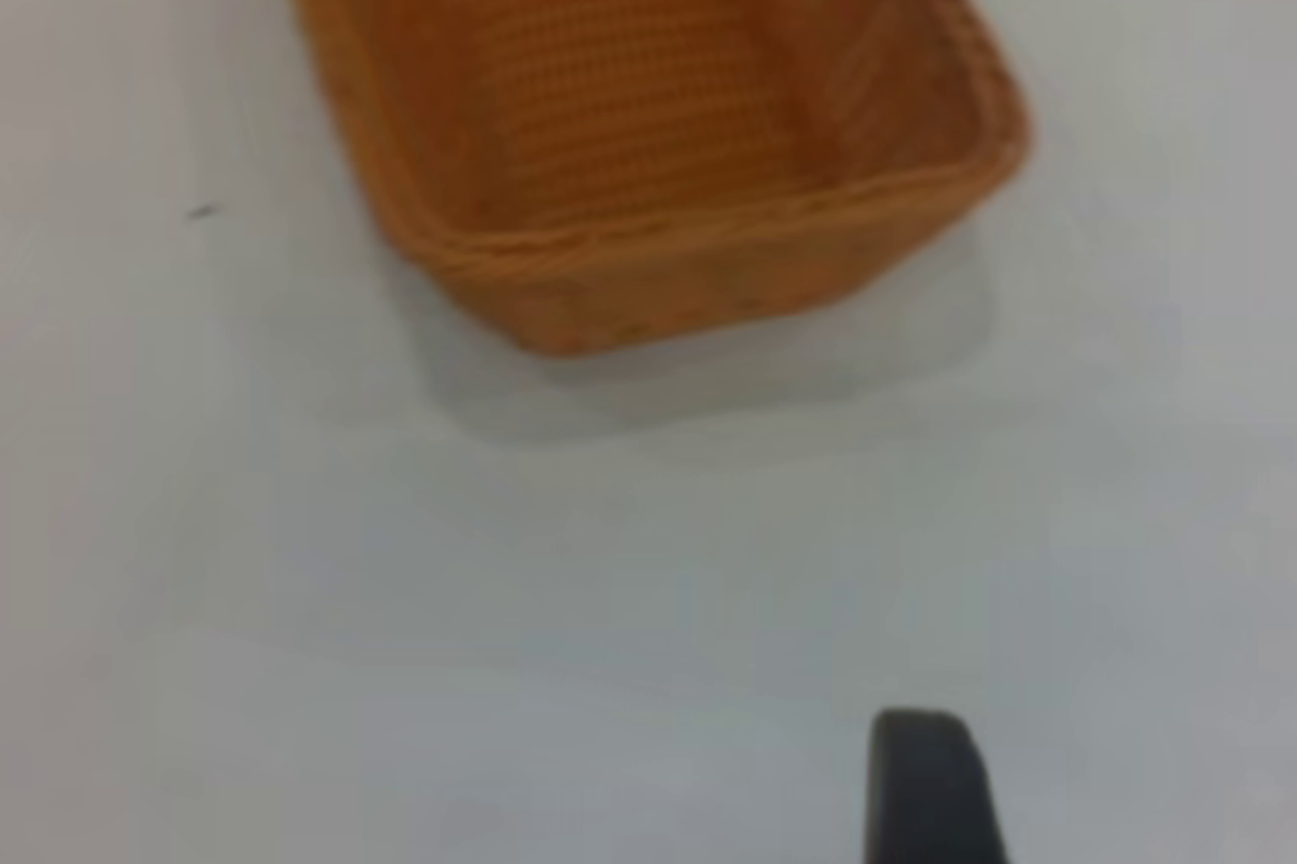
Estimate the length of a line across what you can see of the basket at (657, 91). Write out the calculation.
Actual size ≈ 20.2 cm
Edge pixels: (334, 100), (1019, 100)
Size in pixels = 1019 - 334 = 685 px
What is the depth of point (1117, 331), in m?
0.529
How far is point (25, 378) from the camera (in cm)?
51.4
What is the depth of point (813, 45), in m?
0.549
